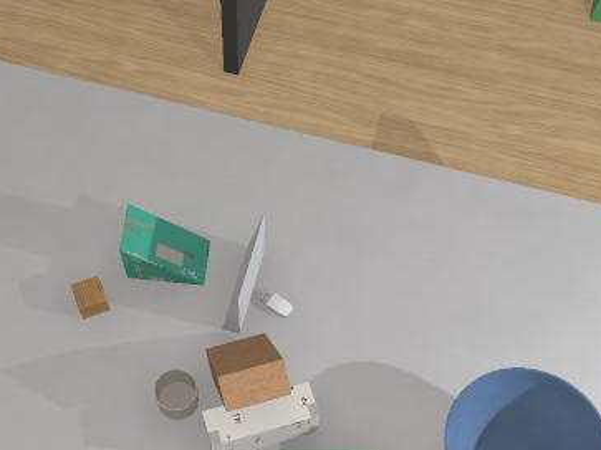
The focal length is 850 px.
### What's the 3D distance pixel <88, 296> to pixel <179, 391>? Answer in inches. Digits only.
6.1

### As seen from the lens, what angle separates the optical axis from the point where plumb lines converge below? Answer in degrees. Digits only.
29

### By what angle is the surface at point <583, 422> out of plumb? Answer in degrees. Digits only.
27

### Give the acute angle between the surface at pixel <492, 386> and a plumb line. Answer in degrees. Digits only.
26

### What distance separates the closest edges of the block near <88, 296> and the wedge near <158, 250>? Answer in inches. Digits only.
1.3

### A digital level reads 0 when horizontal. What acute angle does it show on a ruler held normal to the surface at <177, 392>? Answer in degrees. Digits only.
89

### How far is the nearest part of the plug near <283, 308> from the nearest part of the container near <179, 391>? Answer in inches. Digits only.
5.1

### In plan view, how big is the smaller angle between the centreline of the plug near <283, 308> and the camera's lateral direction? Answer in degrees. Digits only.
34

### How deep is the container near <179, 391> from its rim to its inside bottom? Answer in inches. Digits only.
1.5

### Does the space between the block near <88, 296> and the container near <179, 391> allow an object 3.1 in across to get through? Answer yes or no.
yes

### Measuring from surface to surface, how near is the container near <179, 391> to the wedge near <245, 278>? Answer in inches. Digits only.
3.0

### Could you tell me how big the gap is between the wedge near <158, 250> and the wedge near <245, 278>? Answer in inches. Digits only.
1.4

